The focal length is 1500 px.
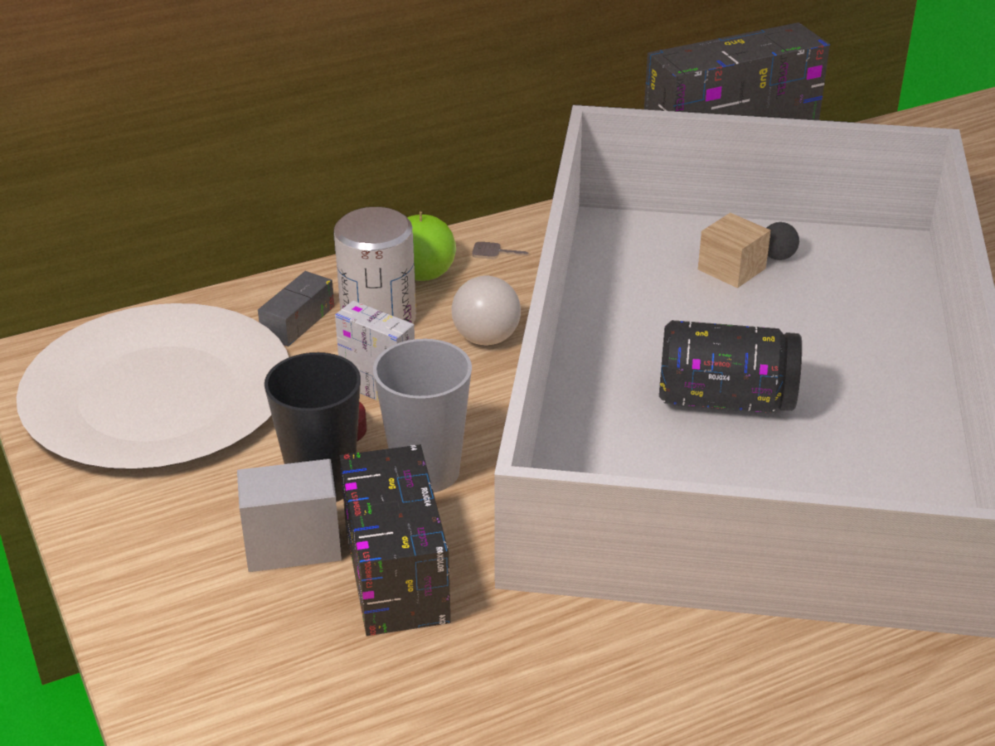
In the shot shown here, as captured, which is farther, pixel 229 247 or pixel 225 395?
pixel 229 247

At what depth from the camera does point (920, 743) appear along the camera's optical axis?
106.9 cm

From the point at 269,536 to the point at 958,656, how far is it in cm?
53.7

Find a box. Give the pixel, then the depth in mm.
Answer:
(298,307), 1446 mm

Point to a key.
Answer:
(492, 250)

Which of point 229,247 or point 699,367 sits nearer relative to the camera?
point 699,367

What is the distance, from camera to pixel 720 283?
1533 millimetres

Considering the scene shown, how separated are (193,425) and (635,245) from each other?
0.516 metres

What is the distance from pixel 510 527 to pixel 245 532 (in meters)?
0.210

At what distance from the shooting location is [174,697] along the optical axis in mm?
1104

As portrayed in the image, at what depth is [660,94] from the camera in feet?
5.294

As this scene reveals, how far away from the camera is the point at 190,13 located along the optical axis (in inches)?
66.42

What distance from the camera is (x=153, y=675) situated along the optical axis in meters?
1.121

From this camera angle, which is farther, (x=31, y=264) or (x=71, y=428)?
(x=31, y=264)

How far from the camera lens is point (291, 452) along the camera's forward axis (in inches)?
48.62

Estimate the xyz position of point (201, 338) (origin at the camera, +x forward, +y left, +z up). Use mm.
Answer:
(1449, 285, 33)

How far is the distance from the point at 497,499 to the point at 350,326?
288 millimetres

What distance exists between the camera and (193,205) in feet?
5.985

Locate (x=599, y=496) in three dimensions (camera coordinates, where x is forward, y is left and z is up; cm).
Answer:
(111.8, -7.6, -9.2)
